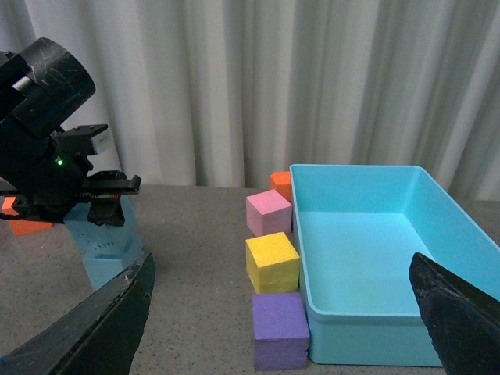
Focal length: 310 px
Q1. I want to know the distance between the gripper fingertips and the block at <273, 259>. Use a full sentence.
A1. From the fingertips, the distance to the block at <273, 259> comes to 32.0 centimetres.

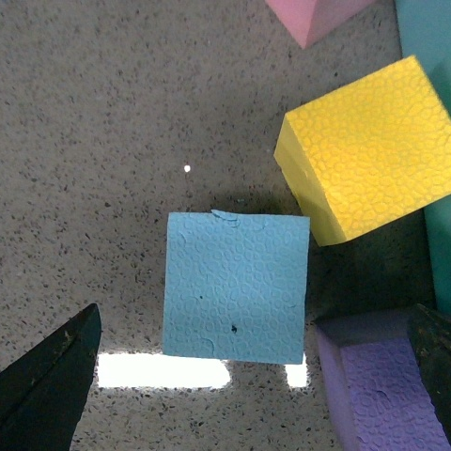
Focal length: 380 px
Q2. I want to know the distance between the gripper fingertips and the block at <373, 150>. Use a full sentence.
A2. From the fingertips, the distance to the block at <373, 150> comes to 9.0 centimetres.

